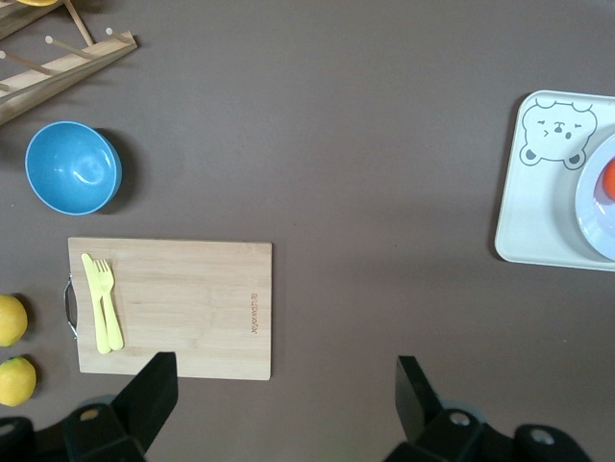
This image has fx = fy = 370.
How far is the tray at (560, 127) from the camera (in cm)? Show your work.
Real span ~ 26.9 cm
Edge pixels: (553, 264), (569, 92)
Apparent span = sqrt((569 - 553)**2 + (264 - 92)**2) = 173 px
Distance = focal length * real span / apparent span = 370 * 26.9 / 173 = 57.5 cm
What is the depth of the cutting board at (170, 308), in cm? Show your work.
Real span ~ 32.4 cm
Edge pixels: (77, 306), (270, 311)
Apparent span = sqrt((270 - 77)**2 + (311 - 306)**2) = 193 px
Distance = focal length * real span / apparent span = 370 * 32.4 / 193 = 62.1 cm
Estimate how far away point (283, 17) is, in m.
0.548
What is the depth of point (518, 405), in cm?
65.2
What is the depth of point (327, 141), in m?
0.579
